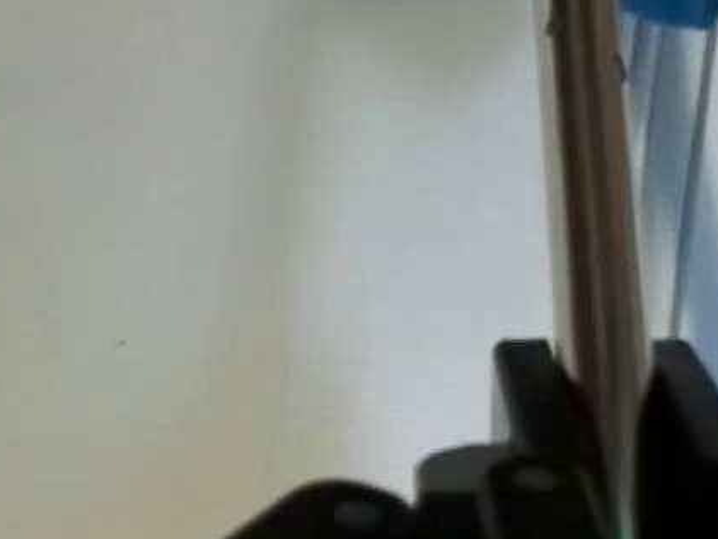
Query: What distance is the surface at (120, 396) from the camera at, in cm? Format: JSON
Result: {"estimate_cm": 25.0}
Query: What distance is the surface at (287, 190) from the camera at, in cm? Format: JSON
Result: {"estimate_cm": 26.1}
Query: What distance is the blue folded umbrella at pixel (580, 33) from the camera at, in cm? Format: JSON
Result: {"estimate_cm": 16.9}
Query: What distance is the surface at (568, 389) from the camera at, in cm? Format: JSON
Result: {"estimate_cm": 15.0}
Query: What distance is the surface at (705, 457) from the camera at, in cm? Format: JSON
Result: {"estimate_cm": 13.5}
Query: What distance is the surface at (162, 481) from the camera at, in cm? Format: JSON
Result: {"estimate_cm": 25.0}
